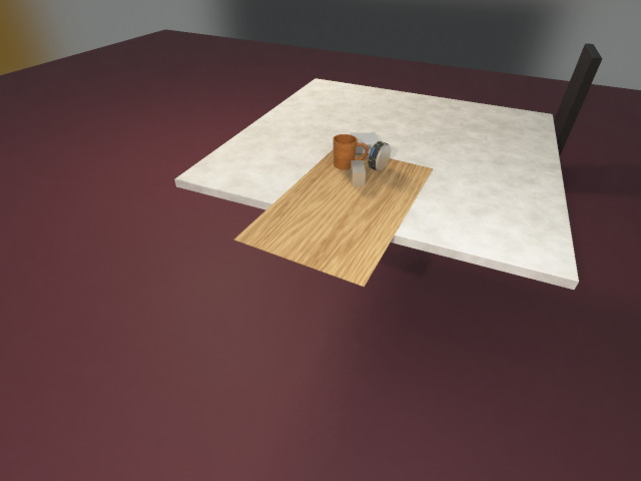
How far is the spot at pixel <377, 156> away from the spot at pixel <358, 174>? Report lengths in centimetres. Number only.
9.3
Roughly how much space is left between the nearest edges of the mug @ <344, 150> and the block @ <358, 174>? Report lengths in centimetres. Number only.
2.0
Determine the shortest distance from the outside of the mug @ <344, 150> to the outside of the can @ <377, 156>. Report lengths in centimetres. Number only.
1.8
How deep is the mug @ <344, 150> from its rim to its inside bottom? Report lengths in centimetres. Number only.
8.2
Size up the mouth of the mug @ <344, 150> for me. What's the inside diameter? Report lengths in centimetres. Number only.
6.6
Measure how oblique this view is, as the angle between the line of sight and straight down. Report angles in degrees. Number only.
51
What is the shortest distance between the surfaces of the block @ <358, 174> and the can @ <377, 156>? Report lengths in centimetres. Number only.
1.6
